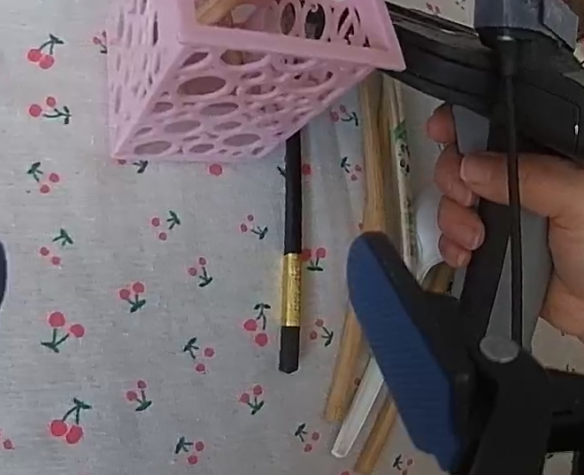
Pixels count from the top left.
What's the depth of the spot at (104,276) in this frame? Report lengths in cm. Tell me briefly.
In this image, the depth of the spot at (104,276) is roughly 20.1 centimeters.
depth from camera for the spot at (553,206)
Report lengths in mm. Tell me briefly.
Seen from the camera, the spot at (553,206) lies at a depth of 194 millimeters.
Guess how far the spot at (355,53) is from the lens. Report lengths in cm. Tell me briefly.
The camera is separated from the spot at (355,53) by 15.7 centimeters.
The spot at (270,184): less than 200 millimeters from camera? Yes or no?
No.
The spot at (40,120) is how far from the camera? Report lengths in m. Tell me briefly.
The spot at (40,120) sits 0.198 meters from the camera.
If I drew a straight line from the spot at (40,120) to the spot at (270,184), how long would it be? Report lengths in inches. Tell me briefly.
distance from the spot at (40,120) to the spot at (270,184) is roughly 4.2 inches
